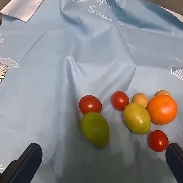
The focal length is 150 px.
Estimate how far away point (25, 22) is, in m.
0.396
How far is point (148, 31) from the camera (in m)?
0.467
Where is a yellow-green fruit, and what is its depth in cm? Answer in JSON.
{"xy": [136, 118], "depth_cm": 18.6}
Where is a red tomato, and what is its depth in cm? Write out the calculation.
Position in the image: (90, 104)
Opposite edges: (78, 105), (101, 103)
Apparent size = √((101 - 78)² + (105 - 103)²) = 23 px
True size ≈ 3.0 cm
Distance from the camera = focal length · true size / apparent size = 150 · 3.0 / 23 = 19.6 cm
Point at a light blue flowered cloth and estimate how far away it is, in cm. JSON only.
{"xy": [81, 52], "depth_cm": 27.2}
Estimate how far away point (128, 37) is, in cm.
38.9
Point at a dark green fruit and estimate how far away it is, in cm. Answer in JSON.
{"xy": [95, 129], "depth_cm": 16.7}
